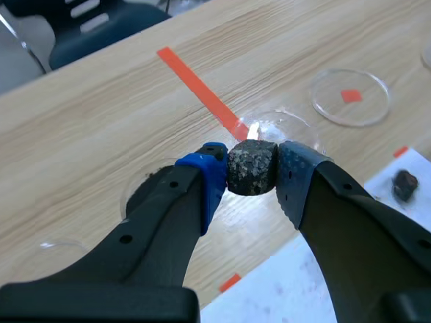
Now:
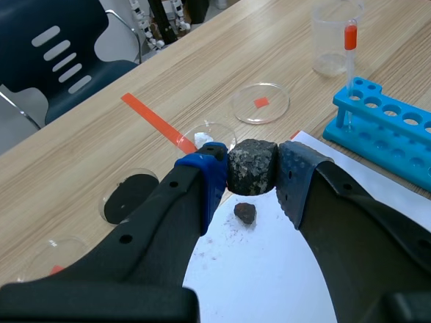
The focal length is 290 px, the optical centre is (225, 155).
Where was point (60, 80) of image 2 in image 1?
[72, 14]
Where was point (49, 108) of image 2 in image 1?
[56, 46]
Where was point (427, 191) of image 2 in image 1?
out of view
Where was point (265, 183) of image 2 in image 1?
moved
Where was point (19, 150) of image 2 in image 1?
[16, 99]
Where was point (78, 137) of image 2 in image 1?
[97, 96]
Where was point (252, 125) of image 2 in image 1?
[339, 125]
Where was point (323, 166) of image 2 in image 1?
on the gripper
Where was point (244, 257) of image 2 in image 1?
out of view
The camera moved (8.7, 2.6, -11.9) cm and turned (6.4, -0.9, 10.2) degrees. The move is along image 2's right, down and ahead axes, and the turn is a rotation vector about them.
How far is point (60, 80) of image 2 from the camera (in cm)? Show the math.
Same point in image 1: (72, 14)
Lens distortion: small
With the camera's turn undone = (72, 14) rotated by (-6.4, 0.9, -10.2) degrees = (65, 80)
Parallax in x = 65 - 60 = 5 px, too small to triangulate
Depth by eye ≈ 115.1 cm
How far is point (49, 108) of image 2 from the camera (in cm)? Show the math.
Same point in image 1: (56, 46)
Lens distortion: small
With the camera's turn undone = (56, 46) rotated by (-6.4, 0.9, -10.2) degrees = (54, 112)
Parallax in x = 54 - 49 = 5 px, too small to triangulate
Depth by eye ≈ 113.2 cm
